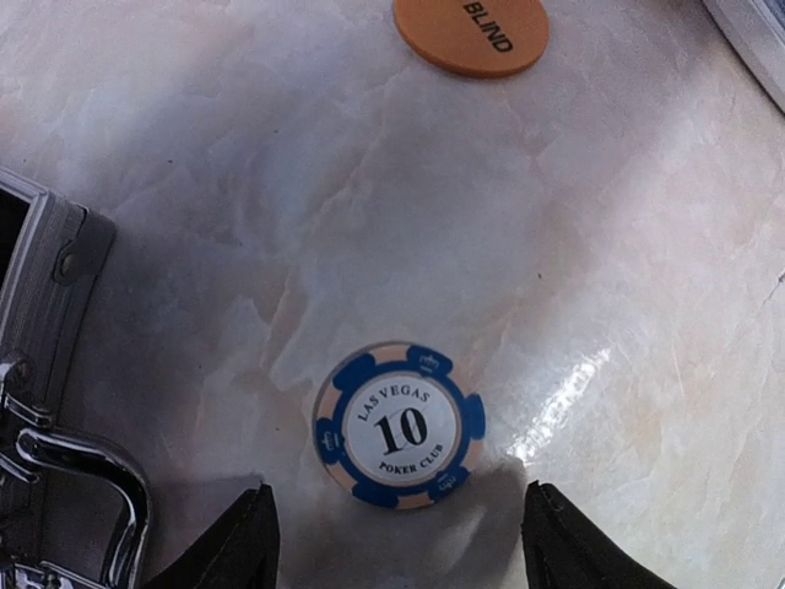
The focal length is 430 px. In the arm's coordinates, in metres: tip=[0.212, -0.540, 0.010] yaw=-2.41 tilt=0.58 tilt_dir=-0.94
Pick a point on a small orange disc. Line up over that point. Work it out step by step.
Small orange disc: at (483, 37)
Going straight down, the gripper lands at: (398, 506)
Offset right in the picture ≈ 0.028 m
Offset up in the picture ≈ 0.125 m
Picture right, in the arm's axes = (cos(yaw), sin(yaw)) = (cos(-2.41), sin(-2.41)) = (-0.744, -0.668)
Picture up, in the arm's axes = (-sin(yaw), cos(yaw)) = (0.668, -0.744)
Move = offset right × picture right + offset up × picture up = 0.028 × (-0.744, -0.668) + 0.125 × (0.668, -0.744) = (0.063, -0.112) m
Goal = tip + move = (0.212, -0.540) + (0.063, -0.112) = (0.275, -0.652) m
Distance to move = √(0.063² + (-0.112)²) = 0.129 m
Lined up before the move (within 0.02 m)? 0.129 ≥ 0.02, so no
